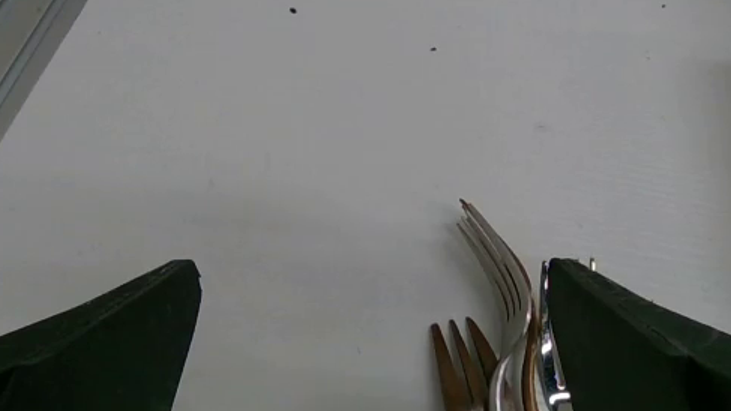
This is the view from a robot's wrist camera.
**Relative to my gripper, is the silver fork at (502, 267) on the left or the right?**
right

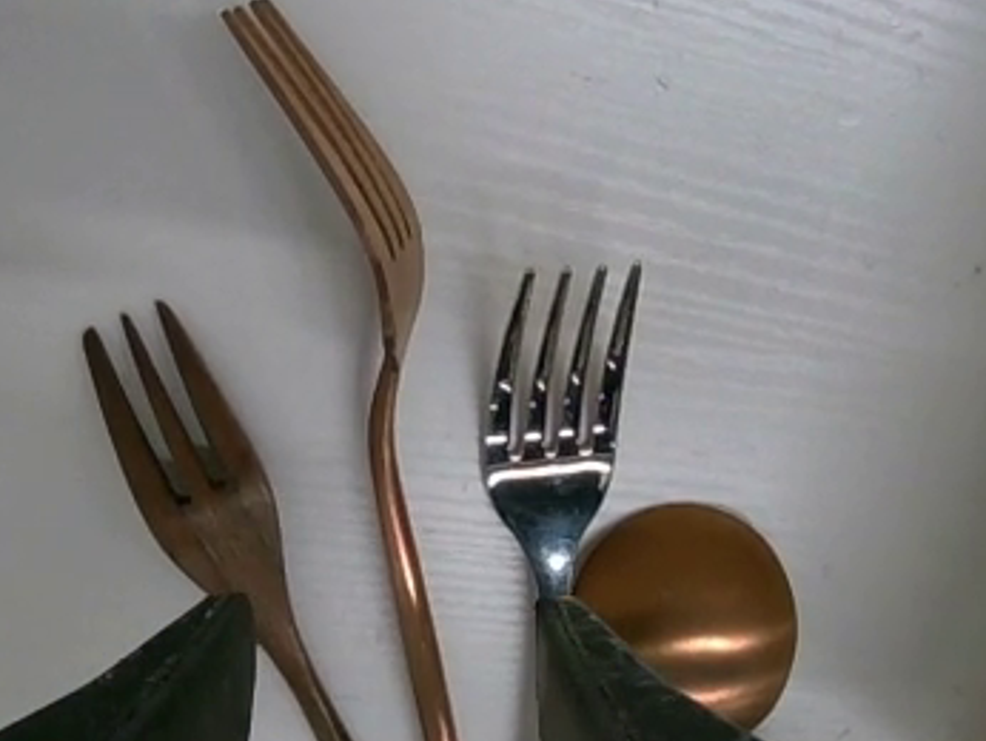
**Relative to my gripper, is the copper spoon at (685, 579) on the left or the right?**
right

